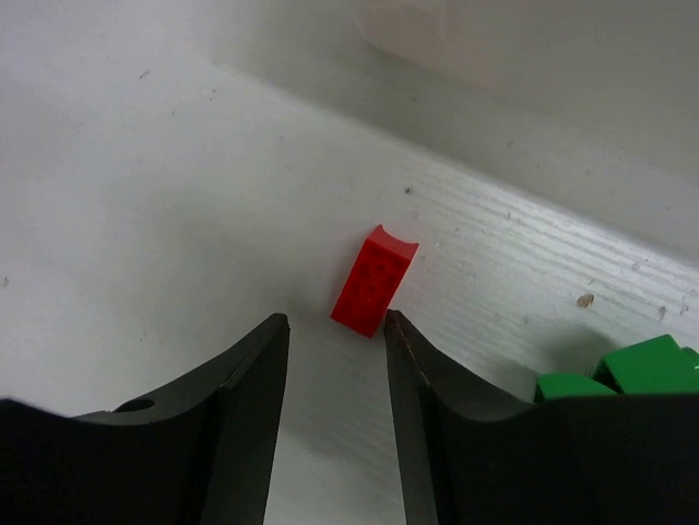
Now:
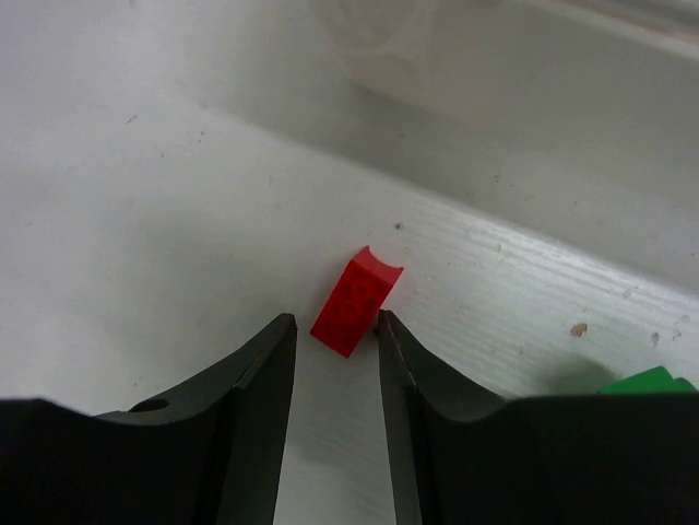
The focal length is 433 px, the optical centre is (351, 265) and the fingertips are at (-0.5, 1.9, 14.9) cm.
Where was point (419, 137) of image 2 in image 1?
[432, 100]
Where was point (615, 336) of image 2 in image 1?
[621, 308]
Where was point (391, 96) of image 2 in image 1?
[405, 57]
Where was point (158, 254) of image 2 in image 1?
[168, 221]
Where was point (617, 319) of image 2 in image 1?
[624, 292]
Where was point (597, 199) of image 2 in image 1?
[611, 169]
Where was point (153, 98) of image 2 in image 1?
[165, 53]
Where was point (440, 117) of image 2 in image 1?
[454, 80]
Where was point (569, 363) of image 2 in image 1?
[573, 334]
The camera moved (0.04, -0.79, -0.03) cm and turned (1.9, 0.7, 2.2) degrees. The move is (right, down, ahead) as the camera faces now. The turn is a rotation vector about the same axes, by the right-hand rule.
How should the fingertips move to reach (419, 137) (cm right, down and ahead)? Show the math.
In image 1: (432, 100)
Lens distortion: small
Corrected for the turn = (432, 100) rotated by (-1.9, -0.7, -2.2) degrees = (420, 114)
Shift in y = 114 − 137 = -23 px
Pixels from centre = 114 − 265 = -151 px
Depth = (focal length × move down − pixels from centre × move ahead) / shift = (433 × (-0.79) − (-151) × (-0.03)) / (-23) = (-342.07 − 4.53) / (-23) = -346.6 / (-23) = 15.1 cm
Right of the camera = (x − centre x) × depth / focal length = (419 − 351) × 15.1 / 433 = 2.4 cm
Down from the camera = (y − centre y) × depth / focal length = (137 − 265) × 15.1 / 433 = -4.5 cm
From the fingertips = (right, down, depth) − fingertips = (2.4, -4.5, 15.1) − (-0.5, 1.9, 14.9) = (2.9, -6.4, 0.2) cm
Between the fingers? no
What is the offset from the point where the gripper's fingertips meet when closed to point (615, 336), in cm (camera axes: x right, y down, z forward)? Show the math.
In image 1: (621, 308)
Lens distortion: small
Corrected for the turn = (621, 308) rotated by (-1.9, -0.7, -2.2) degrees = (616, 312)
Shift in y = 312 − 336 = -24 px
Pixels from centre = 312 − 265 = 47 px
Depth = (focal length × move down − pixels from centre × move ahead) / shift = (433 × (-0.79) − 47 × (-0.03)) / (-24) = (-342.07 − (-1.41)) / (-24) = -340.66 / (-24) = 14.2 cm
Right of the camera = (x − centre x) × depth / focal length = (615 − 351) × 14.2 / 433 = 8.7 cm
Down from the camera = (y − centre y) × depth / focal length = (336 − 265) × 14.2 / 433 = 2.3 cm
From the fingertips = (right, down, depth) − fingertips = (8.7, 2.3, 14.2) − (-0.5, 1.9, 14.9) = (9.2, 0.4, -0.7) cm
Between the fingers? no
